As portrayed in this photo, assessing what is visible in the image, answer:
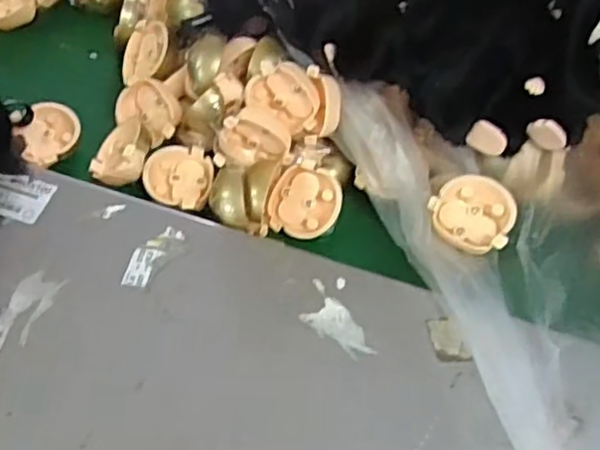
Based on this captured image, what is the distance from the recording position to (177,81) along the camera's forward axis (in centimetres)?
47.3

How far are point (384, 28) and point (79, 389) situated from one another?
292 millimetres

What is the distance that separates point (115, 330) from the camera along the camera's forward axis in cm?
36.7

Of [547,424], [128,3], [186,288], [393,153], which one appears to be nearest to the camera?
[547,424]

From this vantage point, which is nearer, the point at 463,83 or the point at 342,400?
the point at 342,400

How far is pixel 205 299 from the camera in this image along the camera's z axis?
38.1cm

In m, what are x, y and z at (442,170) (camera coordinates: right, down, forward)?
(0.098, -0.038, 0.449)

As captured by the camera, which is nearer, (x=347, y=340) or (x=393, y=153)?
(x=347, y=340)

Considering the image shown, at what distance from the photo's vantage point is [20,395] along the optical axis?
1.122 feet

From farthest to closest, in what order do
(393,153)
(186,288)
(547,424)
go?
(393,153) > (186,288) > (547,424)

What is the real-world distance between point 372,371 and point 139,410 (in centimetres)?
12.7

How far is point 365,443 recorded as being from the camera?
13.40 inches

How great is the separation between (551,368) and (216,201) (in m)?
0.220

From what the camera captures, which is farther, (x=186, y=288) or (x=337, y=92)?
(x=337, y=92)

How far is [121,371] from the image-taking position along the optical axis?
0.355m

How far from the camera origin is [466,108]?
410 millimetres

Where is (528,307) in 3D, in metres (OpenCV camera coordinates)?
(0.134, 0.048, 0.388)

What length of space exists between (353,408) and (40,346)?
0.574 feet

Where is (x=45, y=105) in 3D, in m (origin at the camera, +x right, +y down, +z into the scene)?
(-0.181, -0.085, 0.456)

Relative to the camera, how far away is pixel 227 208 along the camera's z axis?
0.416 m

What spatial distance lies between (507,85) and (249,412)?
0.823 ft

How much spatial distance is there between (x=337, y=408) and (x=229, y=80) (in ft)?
0.724

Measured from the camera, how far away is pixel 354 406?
0.351 m
